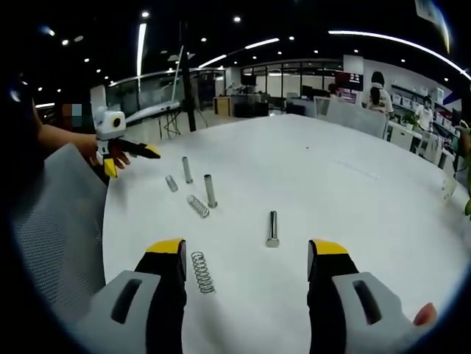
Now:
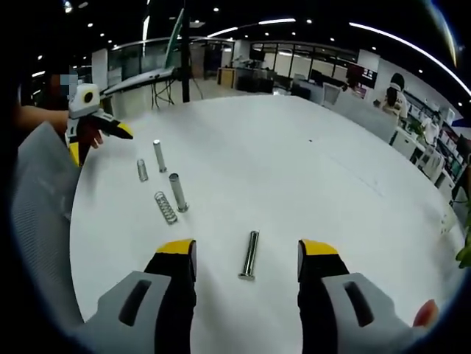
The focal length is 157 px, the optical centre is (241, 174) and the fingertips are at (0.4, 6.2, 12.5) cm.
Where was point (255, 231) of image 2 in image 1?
[273, 210]
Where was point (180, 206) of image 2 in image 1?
[211, 203]
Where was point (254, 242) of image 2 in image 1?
[274, 218]
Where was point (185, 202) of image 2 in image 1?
[214, 200]
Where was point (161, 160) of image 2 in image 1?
[188, 173]
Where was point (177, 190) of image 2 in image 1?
[209, 189]
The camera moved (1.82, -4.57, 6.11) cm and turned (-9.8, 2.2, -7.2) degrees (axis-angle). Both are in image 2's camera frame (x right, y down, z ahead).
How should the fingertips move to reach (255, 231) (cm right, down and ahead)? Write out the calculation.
Match in image 1: (273, 210)
Lens distortion: small
Without the rotation = (273, 210) rotated by (9.8, -2.2, 7.2) degrees = (263, 186)
Parallax in y = 186 - 231 = -45 px
Pixels from centre = 186 - 174 = 12 px
Depth = (focal length * move down - pixels from centre * move ahead) / parallax = (157 * (-4.57) - 12 * 6.11) / (-45) = (-717.49 - 73.32) / (-45) = -790.81 / (-45) = 17.6 cm
Right of the camera: about 1.7 cm
Down from the camera: about 6.7 cm
From the fingertips = (right, down, depth) - fingertips = (1.7, 6.7, 17.6) - (0.4, 6.2, 12.5) = (1.3, 0.5, 5.1) cm
Would the fingertips close on that exact spot? no
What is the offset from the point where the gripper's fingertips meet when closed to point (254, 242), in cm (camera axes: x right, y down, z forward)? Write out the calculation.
Match in image 1: (274, 218)
Lens distortion: small
Without the rotation = (274, 218) rotated by (9.8, -2.2, 7.2) degrees = (263, 193)
Parallax in y = 193 - 242 = -49 px
Pixels from centre = 193 - 174 = 19 px
Depth = (focal length * move down - pixels from centre * move ahead) / parallax = (157 * (-4.57) - 19 * 6.11) / (-49) = (-717.49 - 116.09) / (-49) = -833.58 / (-49) = 17.0 cm
Right of the camera: about 1.6 cm
Down from the camera: about 7.9 cm
From the fingertips = (right, down, depth) - fingertips = (1.6, 7.9, 17.0) - (0.4, 6.2, 12.5) = (1.2, 1.7, 4.5) cm
Would the fingertips close on that exact spot? no
